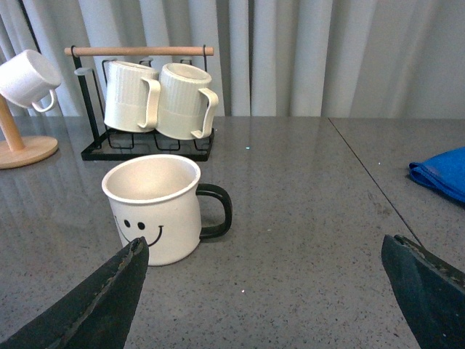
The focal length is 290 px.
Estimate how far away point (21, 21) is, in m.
0.625
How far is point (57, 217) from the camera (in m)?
0.370
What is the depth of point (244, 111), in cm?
71.9
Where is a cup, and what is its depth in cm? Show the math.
Pixel: (153, 205)
Opposite edges: (116, 224), (217, 187)
Size in pixels = √((217 − 116)² + (224 − 187)²) = 108 px
Physical size ≈ 10.3 cm
Depth = focal length × physical size ÷ size in pixels = 290 × 10.3 ÷ 108 = 27.7 cm
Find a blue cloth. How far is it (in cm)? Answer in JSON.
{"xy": [443, 172], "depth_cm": 41.0}
